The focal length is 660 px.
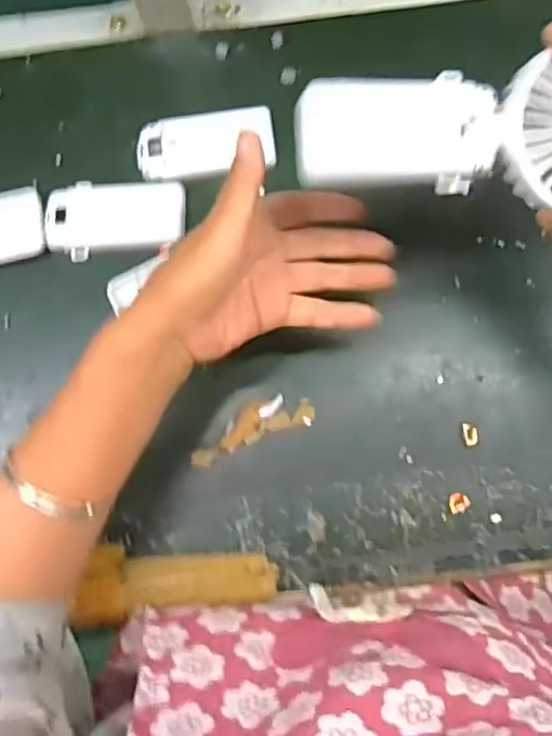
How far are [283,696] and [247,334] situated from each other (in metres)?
0.161

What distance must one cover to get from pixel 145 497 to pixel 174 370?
0.392ft

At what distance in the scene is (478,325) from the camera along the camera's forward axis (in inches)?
16.97

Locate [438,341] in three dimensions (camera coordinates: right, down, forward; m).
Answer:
(0.106, -0.019, 0.429)

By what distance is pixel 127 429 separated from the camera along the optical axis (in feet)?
1.120

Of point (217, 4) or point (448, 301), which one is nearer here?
point (448, 301)

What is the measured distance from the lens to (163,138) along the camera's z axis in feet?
1.472

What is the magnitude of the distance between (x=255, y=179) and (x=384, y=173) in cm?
6.3

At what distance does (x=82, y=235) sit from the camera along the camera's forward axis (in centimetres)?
45.2

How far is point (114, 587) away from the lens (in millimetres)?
419

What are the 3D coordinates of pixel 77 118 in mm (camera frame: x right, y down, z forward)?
(-145, -183, 467)

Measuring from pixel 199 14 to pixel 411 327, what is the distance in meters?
0.293

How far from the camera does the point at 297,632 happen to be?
342 mm

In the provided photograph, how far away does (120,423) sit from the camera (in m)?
0.337

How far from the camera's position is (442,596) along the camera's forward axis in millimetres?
447

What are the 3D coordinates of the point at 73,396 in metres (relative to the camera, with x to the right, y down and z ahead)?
(-0.097, 0.011, 0.331)

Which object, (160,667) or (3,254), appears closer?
(160,667)

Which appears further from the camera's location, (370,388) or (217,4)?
(217,4)

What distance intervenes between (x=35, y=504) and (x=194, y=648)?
99 mm

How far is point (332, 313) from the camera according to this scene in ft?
1.198

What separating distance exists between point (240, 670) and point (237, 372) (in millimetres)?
171

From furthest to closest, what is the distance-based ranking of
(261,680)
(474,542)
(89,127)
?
(89,127) > (474,542) > (261,680)

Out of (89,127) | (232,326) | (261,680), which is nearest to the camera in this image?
(261,680)
